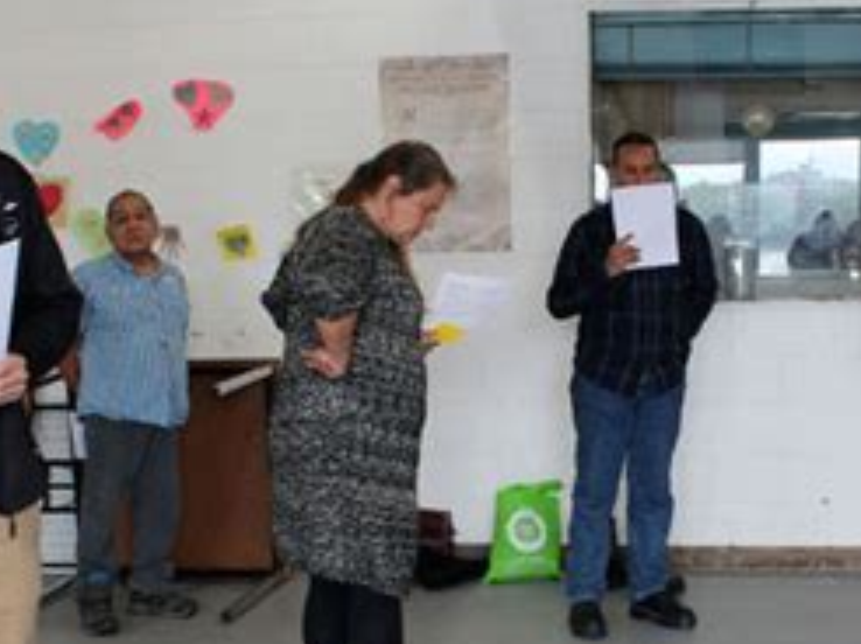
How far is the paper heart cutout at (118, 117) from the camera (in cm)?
605.9
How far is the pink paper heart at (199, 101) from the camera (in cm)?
602.3
